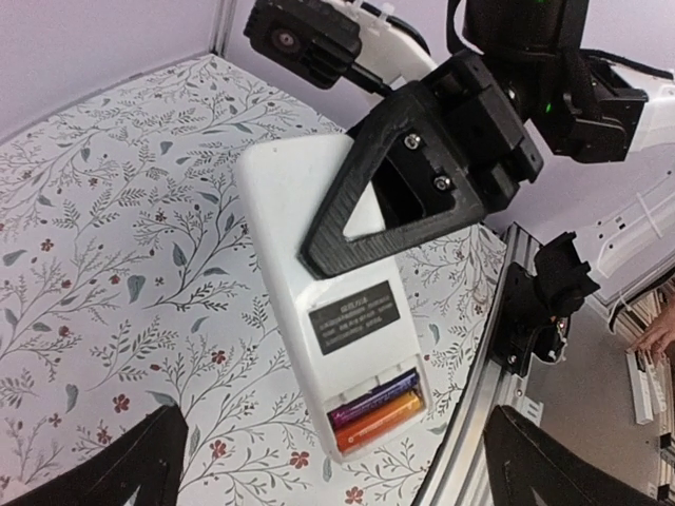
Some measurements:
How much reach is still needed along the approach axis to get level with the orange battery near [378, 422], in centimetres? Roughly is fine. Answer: 3 cm
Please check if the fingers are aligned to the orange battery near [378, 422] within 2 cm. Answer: No
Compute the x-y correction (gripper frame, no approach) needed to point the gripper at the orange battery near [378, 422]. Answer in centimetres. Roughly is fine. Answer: 2 cm right, 4 cm down
